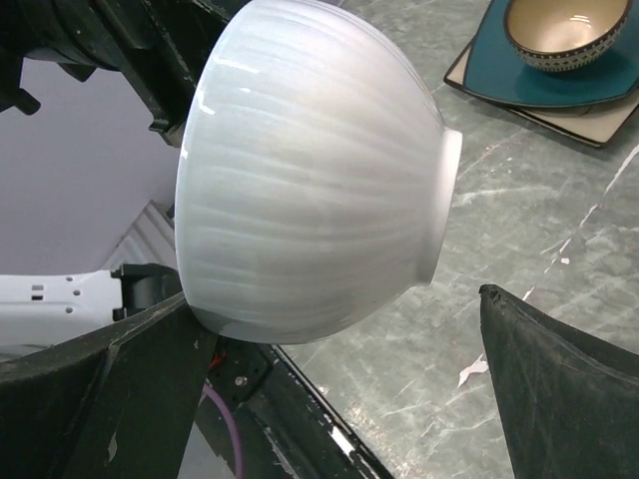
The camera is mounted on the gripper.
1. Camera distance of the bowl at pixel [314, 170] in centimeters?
10.4
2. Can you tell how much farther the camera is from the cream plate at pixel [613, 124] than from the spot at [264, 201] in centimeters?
27.6
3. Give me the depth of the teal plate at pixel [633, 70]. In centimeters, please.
37.8
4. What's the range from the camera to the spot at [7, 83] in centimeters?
23.2
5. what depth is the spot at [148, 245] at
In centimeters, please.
71.0
